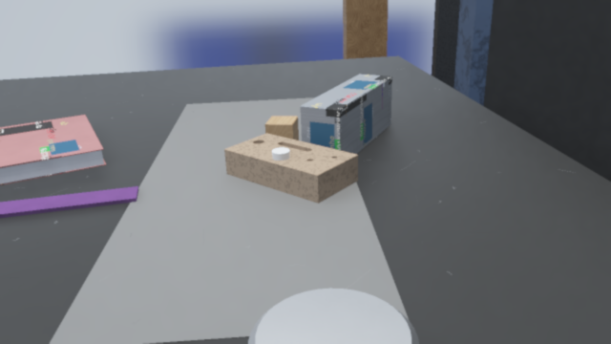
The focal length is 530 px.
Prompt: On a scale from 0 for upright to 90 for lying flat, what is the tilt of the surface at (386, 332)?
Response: Approximately 90°

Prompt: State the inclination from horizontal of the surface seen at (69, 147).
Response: Approximately 0°

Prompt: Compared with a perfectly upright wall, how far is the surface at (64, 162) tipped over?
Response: Approximately 1°

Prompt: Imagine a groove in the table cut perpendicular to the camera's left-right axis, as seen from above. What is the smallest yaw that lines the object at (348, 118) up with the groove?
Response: Approximately 28°

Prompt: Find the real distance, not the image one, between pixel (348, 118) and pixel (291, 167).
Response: Approximately 10 cm

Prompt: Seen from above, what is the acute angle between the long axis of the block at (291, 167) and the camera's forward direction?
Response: Approximately 49°

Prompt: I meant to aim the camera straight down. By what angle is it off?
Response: Approximately 68°

